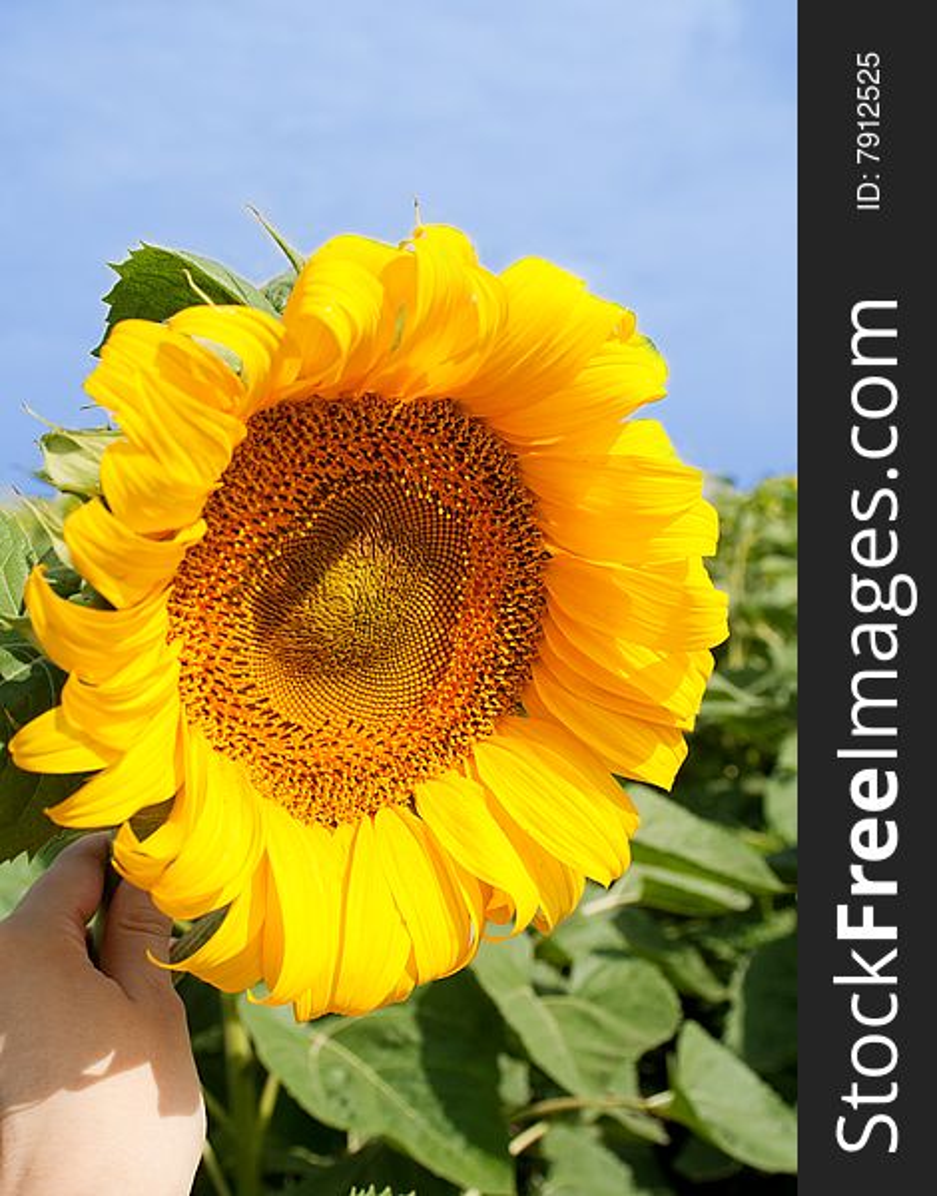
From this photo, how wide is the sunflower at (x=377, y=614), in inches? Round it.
~9 inches
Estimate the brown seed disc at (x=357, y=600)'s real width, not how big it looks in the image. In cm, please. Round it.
~12 centimetres
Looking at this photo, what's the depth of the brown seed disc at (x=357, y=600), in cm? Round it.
~70 centimetres
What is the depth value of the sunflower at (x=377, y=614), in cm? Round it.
~71 centimetres
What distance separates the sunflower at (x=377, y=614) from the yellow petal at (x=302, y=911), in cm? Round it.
~9 centimetres
